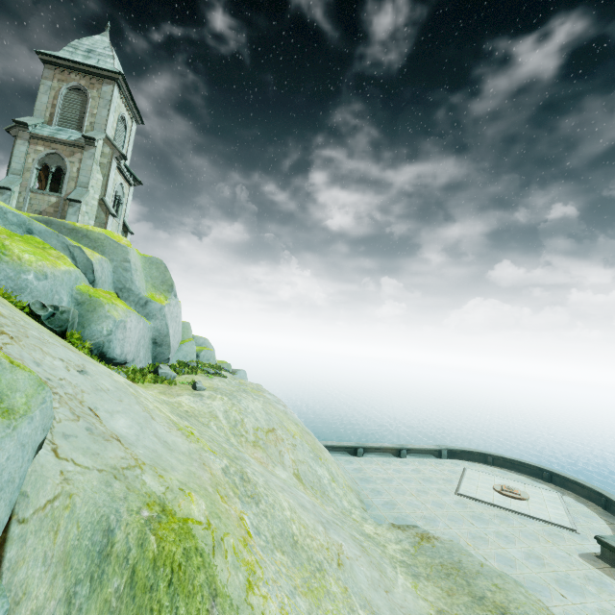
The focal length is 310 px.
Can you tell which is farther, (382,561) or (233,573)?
(382,561)

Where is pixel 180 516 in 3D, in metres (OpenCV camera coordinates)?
(-2.04, 3.34, 4.92)

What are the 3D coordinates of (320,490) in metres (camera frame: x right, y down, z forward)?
(0.61, 8.54, 14.35)

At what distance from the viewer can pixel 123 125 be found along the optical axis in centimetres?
2648

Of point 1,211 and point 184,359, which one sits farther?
point 184,359

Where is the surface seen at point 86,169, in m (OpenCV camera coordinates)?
(-16.06, -10.00, 22.30)

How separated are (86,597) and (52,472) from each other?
1.57m

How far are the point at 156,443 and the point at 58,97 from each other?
95.7 feet

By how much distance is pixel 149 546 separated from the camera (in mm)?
4242

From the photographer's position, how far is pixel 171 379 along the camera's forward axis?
51.6 feet

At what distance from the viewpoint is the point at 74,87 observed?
23.5 meters

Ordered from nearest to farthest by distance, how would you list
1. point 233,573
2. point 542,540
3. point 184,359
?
1. point 233,573
2. point 542,540
3. point 184,359

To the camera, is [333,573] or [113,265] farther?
[113,265]

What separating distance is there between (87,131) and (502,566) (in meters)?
35.9

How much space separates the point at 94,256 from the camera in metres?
15.2

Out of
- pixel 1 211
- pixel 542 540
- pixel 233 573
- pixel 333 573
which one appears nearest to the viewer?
pixel 233 573

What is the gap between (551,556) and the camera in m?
13.5

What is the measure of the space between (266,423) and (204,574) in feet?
34.6

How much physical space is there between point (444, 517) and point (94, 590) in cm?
1722

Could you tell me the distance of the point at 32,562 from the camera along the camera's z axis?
3.66 m

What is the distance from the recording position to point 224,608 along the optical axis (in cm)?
456

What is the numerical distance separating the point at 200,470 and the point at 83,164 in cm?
2503

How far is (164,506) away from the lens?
4895 millimetres
